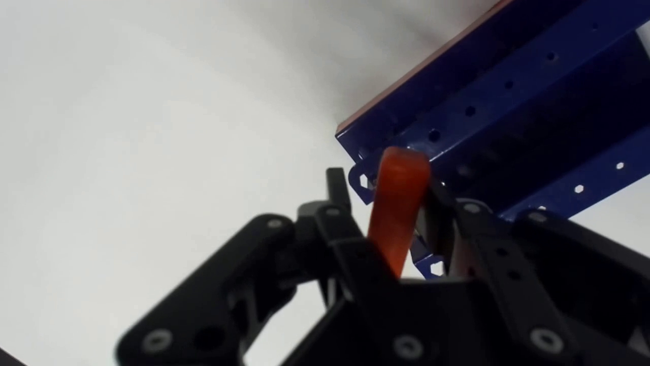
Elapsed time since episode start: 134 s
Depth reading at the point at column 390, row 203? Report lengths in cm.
Its depth is about 15.0 centimetres.
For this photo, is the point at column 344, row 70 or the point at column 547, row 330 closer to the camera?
the point at column 547, row 330
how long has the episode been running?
The episode has been running for 134 seconds.
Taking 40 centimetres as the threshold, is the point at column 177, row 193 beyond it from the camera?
no
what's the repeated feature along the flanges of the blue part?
Small punched holes
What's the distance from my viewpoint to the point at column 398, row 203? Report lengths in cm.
About 14.9 centimetres from the camera.
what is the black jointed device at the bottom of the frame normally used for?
It's a gripper, used for grasping and holding objects.
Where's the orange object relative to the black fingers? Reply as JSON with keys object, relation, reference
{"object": "orange object", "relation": "between", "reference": "black gripper fingers"}
